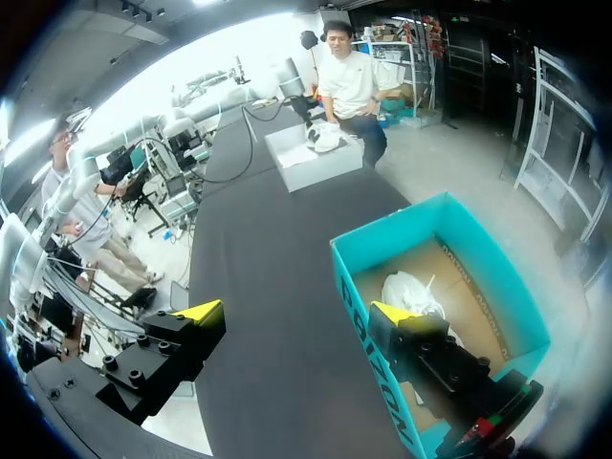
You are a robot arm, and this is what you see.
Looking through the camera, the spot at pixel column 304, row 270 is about 48.4 cm away.
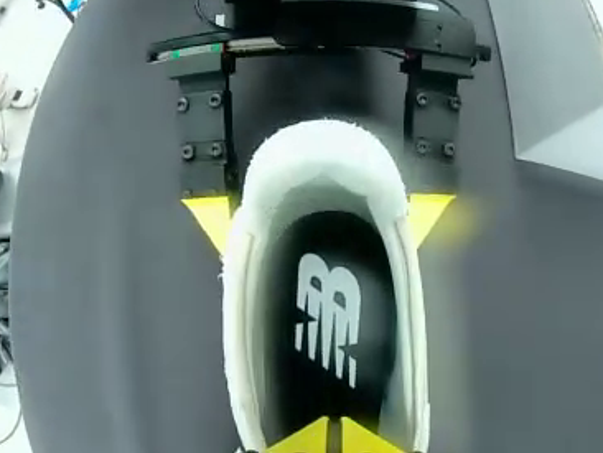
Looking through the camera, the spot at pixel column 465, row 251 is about 18.9 cm away.
